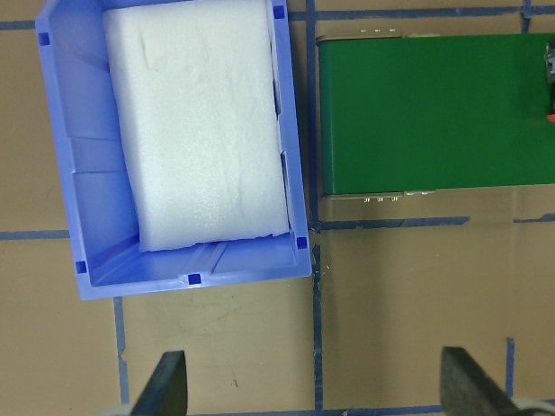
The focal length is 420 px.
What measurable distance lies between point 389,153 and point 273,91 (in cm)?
13.9

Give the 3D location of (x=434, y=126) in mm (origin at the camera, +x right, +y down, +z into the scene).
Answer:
(154, -81, 412)

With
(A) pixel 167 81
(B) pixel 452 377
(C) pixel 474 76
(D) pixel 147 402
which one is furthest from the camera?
(A) pixel 167 81

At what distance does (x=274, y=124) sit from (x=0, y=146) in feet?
1.043

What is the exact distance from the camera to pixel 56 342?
0.506 metres

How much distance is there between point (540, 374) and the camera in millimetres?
519

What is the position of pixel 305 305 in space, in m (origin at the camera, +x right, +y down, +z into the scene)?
(0.034, 0.119, 0.505)

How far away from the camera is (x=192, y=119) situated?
445 millimetres

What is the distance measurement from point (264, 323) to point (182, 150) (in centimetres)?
22.8

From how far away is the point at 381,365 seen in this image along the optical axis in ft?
1.689

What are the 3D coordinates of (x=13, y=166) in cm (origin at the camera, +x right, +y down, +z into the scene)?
(-30.5, -4.8, 48.1)

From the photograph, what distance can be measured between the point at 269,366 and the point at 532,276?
0.339m

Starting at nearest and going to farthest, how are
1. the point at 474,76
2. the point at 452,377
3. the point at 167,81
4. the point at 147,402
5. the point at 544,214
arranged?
the point at 147,402 < the point at 452,377 < the point at 474,76 < the point at 167,81 < the point at 544,214

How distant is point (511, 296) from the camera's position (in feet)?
1.665

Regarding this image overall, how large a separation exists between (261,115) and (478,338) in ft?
1.236

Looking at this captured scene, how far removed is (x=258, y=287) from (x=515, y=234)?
12.39 inches

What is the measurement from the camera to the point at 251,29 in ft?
1.436

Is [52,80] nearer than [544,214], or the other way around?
[52,80]

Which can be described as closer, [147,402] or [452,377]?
[147,402]

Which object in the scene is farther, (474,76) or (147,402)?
(474,76)

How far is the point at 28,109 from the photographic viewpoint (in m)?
0.474

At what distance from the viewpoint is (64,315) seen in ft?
1.647

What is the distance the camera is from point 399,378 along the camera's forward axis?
0.517m
